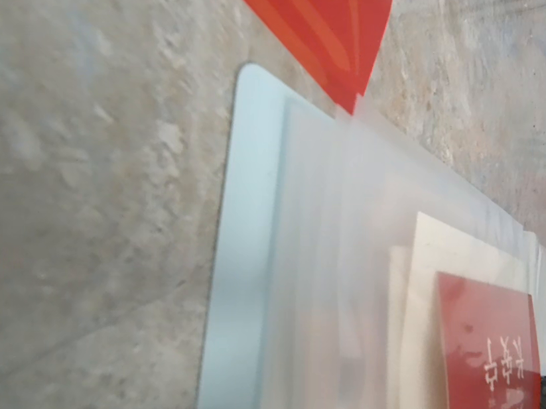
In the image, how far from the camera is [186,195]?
0.289ft

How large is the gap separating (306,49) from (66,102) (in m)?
0.06

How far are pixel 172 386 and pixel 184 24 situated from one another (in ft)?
0.21

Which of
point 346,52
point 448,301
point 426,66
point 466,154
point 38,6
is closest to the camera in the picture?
point 38,6

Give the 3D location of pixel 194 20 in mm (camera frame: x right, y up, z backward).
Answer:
(-14, 33, -90)

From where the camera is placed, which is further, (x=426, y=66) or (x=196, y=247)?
(x=426, y=66)

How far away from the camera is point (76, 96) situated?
7.3 centimetres

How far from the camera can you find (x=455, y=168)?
0.21 m

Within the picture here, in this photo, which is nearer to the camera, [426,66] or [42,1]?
[42,1]

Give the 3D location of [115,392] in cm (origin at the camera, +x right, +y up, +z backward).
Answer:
(-2.4, -2.8, -7.7)

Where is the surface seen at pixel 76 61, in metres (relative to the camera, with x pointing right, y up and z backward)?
(-0.028, 0.020, -0.074)

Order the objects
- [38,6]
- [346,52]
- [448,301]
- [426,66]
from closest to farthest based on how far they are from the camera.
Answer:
[38,6] < [346,52] < [448,301] < [426,66]

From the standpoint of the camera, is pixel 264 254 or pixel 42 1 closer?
pixel 42 1

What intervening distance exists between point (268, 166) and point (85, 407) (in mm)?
55

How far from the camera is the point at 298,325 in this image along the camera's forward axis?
3.97 inches

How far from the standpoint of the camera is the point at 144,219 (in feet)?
0.27

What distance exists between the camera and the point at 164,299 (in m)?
0.08

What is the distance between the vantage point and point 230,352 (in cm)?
9.4

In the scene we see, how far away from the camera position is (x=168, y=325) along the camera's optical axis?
0.277 ft

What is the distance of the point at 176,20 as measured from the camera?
87mm

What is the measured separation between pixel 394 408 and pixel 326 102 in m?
0.08

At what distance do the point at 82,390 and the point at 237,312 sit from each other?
3.1cm
